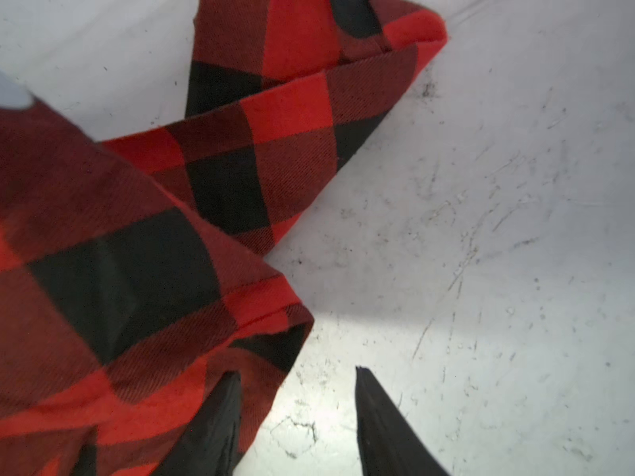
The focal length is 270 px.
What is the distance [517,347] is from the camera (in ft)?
0.473

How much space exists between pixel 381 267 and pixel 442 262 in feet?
0.100

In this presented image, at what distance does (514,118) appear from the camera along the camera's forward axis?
144 mm

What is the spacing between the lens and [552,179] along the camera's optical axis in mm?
144

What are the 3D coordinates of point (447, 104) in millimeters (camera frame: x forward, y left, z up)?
(146, -67, 66)

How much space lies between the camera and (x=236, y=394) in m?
0.089

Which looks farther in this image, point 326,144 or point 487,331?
point 487,331

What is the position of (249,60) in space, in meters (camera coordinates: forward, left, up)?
(0.129, 0.034, 0.083)

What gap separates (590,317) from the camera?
0.468 feet

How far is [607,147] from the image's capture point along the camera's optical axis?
142 mm

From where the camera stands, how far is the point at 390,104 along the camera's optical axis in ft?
0.425

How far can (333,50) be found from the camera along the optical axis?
13.0cm

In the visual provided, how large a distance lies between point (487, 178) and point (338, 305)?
99 millimetres

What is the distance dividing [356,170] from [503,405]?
0.134m

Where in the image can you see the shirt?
[82, 247]

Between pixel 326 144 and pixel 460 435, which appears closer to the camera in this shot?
pixel 326 144

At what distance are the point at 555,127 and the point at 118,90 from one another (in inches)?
9.67
